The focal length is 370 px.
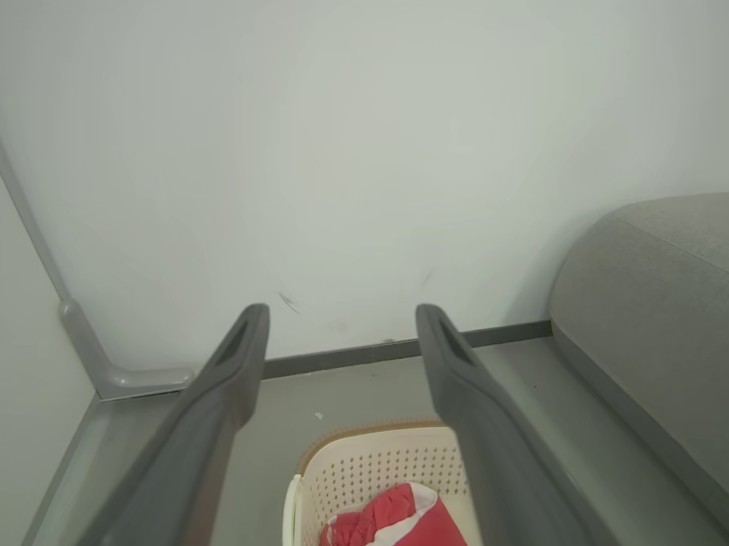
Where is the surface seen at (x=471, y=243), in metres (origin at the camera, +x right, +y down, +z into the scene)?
(0.190, -0.053, 0.665)

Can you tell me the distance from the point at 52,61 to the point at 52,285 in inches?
11.85

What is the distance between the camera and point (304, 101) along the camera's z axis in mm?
488

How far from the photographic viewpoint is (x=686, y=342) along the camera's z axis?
46.0 centimetres

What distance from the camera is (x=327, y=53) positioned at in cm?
46.4

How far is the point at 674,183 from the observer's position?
0.673 m

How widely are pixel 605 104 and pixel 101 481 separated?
0.956m

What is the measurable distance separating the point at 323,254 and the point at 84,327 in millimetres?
390

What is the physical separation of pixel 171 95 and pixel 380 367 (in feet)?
1.897

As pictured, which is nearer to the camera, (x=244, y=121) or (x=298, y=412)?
(x=244, y=121)

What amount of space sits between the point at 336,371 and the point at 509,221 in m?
0.427

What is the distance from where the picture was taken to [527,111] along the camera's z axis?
1.817 ft

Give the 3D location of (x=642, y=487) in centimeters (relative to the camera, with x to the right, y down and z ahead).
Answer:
(40.9, 31.6, 54.8)

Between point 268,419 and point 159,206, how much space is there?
1.275 feet

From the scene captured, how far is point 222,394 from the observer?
7.1 centimetres

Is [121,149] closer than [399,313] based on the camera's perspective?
Yes

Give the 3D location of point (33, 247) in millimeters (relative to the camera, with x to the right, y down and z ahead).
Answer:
(-452, -34, 474)

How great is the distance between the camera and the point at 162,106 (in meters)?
0.455

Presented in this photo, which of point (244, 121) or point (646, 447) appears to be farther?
point (646, 447)

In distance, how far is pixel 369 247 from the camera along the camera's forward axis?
62.9cm

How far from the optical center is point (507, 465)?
0.063m
